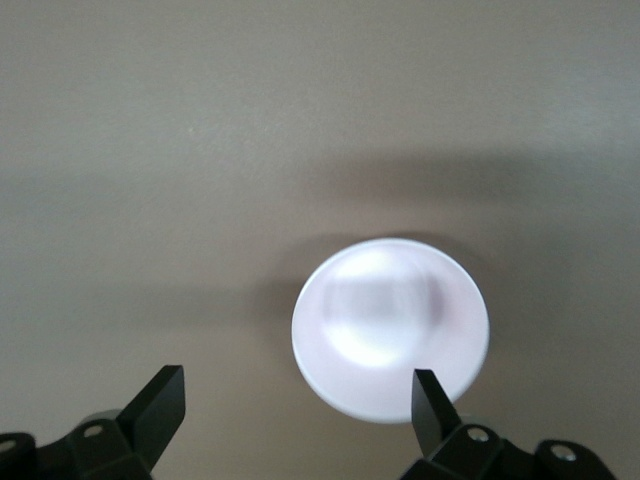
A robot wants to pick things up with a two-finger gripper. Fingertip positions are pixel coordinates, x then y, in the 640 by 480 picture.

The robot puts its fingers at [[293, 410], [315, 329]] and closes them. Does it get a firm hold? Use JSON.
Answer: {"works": false, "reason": "off_balance"}

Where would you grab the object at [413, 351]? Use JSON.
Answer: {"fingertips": [[428, 305], [489, 289]]}

